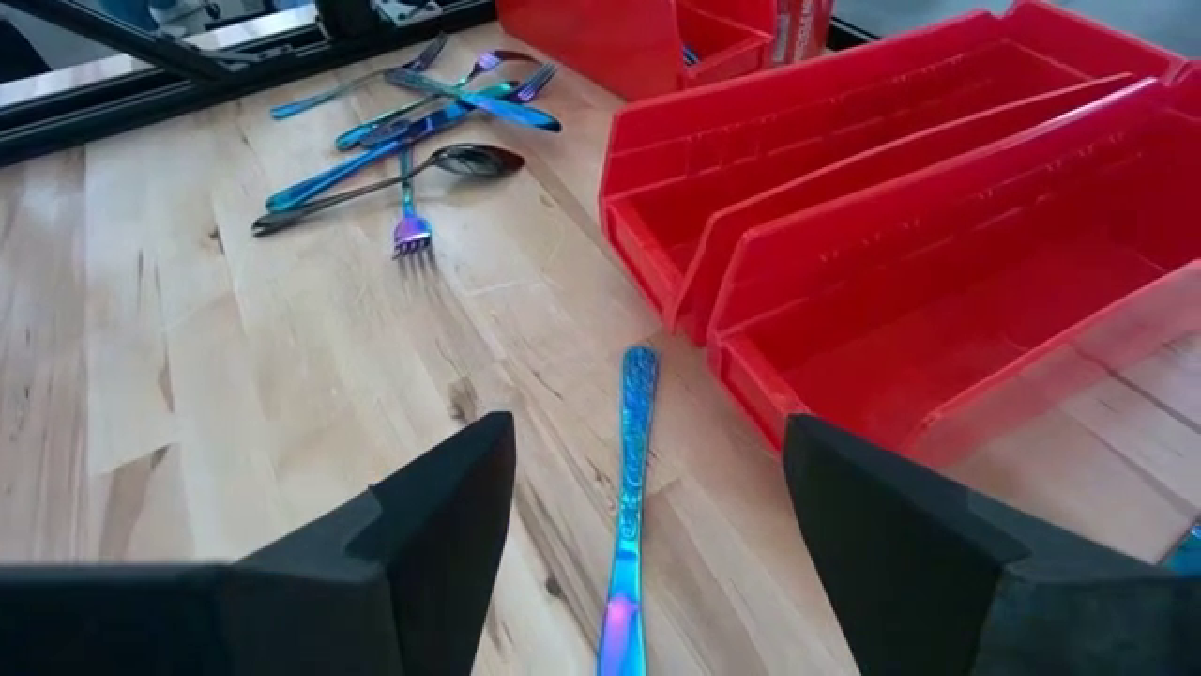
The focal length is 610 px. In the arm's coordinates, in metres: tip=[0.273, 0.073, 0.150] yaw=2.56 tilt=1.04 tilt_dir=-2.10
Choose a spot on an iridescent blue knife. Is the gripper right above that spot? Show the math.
Iridescent blue knife: at (623, 645)
Spot straight below the gripper: (666, 652)
Error right in the picture: about -0.016 m
Error up in the picture: about 0.003 m
Picture right, in the arm's axes = (cos(yaw), sin(yaw)) = (cos(2.56), sin(2.56)) = (-0.836, 0.549)
Picture up, in the arm's axes = (-sin(yaw), cos(yaw)) = (-0.549, -0.836)
Move = error right * picture right + error up * picture up = -0.016 * (-0.836, 0.549) + 0.003 * (-0.549, -0.836) = (0.012, -0.011) m
New position = tip + move = (0.273, 0.073) + (0.012, -0.011) = (0.285, 0.062) m
Distance to move = sqrt(0.012^2 + (-0.011)^2) = 0.016 m
Lined up (within 0.02 m)? 0.016 < 0.02, so yes
